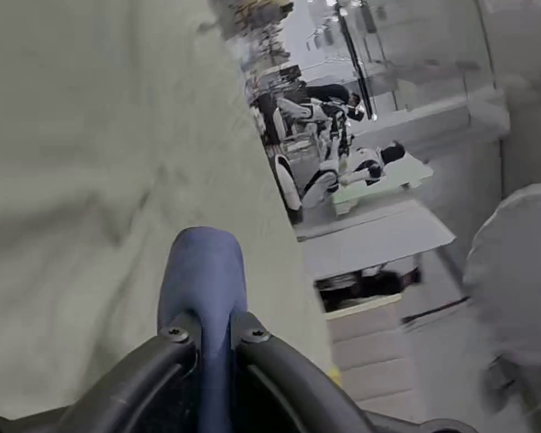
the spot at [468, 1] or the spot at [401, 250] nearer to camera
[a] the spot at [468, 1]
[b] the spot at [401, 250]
b
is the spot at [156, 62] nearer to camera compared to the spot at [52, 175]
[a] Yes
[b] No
b
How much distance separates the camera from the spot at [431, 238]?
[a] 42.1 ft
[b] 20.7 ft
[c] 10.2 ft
c
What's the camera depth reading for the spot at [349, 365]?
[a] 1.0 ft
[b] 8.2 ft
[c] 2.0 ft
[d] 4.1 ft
d
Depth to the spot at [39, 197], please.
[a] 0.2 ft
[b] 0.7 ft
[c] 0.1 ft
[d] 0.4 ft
b
